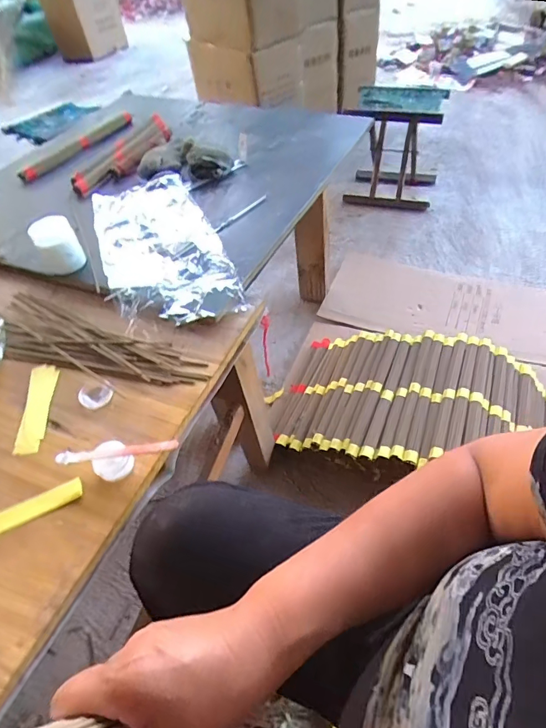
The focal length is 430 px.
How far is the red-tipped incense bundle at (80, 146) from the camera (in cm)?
98.0
